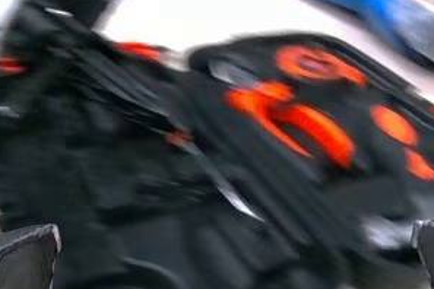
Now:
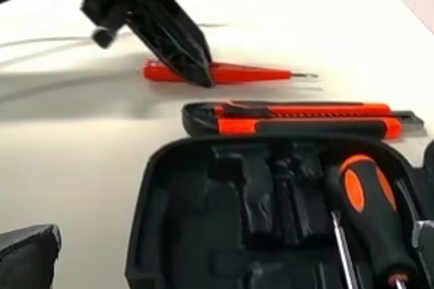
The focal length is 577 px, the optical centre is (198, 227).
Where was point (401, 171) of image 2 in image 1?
[171, 76]
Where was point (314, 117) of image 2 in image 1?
hidden
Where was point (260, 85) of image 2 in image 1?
hidden
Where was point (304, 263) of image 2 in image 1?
[120, 150]
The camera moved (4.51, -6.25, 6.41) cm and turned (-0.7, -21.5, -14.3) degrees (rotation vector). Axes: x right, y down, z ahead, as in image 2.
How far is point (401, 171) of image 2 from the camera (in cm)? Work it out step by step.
Same point in image 1: (171, 76)
Lens distortion: small
With the camera's turn undone = (171, 76) rotated by (0.7, 21.5, 14.3) degrees = (436, 84)
Disparity in y = 84 − 171 = -87 px
Pixels from centre = 84 − 227 = -143 px
Depth = (focal length × move down − pixels from centre × move ahead) / disparity = (577 × (-6.25) − (-143) × 6.41) / (-87) = (-3606.25 − (-916.63)) / (-87) = -2689.62 / (-87) = 30.9 cm
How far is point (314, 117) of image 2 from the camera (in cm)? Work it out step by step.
Same point in image 1: hidden, so can't triangulate
Depth ≈ 36.3 cm
